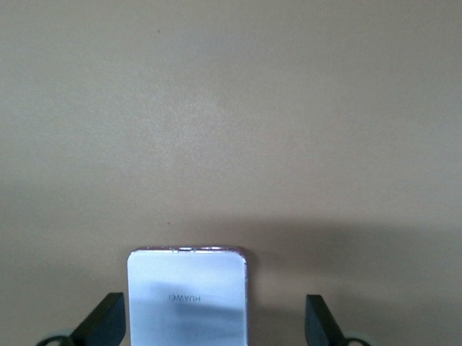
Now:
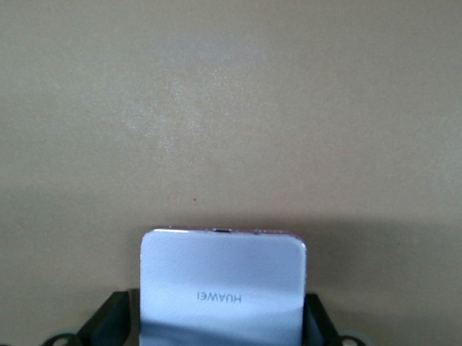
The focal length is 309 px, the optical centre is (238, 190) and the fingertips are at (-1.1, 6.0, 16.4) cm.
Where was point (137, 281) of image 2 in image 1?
[126, 287]
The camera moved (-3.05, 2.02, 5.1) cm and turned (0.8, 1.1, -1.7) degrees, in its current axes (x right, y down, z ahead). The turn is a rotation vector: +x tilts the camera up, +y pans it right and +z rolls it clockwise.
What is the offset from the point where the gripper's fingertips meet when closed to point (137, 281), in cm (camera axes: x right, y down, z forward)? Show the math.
Same point in image 1: (126, 287)
Lens distortion: small
Without the rotation = (126, 287) rotated by (-0.8, -1.1, 1.7) degrees = (116, 289)
Shift in x = 116 - 137 = -21 px
Pixels from centre = 116 - 238 = -122 px
Depth = (focal length * move right - pixels from centre * move ahead) / shift = (309 * (-3.05) - (-122) * 5.1) / (-21) = (-942.45 - (-622.2)) / (-21) = -320.25 / (-21) = 15.2 cm
Right of the camera = (x - centre x) * depth / focal length = (137 - 238) * 15.2 / 309 = -5.0 cm
Down from the camera = (y - centre y) * depth / focal length = (281 - 190) * 15.2 / 309 = 4.5 cm
From the fingertips = (right, down, depth) - fingertips = (-5.0, 4.5, 15.2) - (-1.1, 6.0, 16.4) = (-3.9, -1.5, -1.2) cm
Would the fingertips close on that exact spot? maybe
